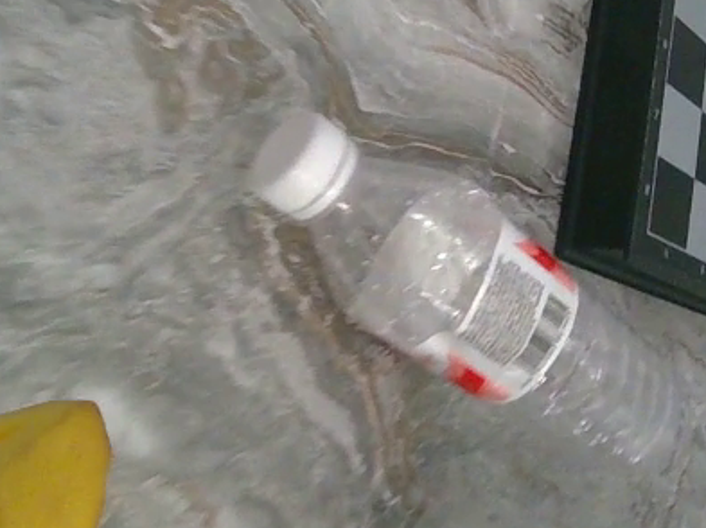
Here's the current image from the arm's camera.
Q: In a straight line, how far is the red-labelled bottle @ x=460, y=297 from the fingertips? No need to be exact.
A: 5 inches.
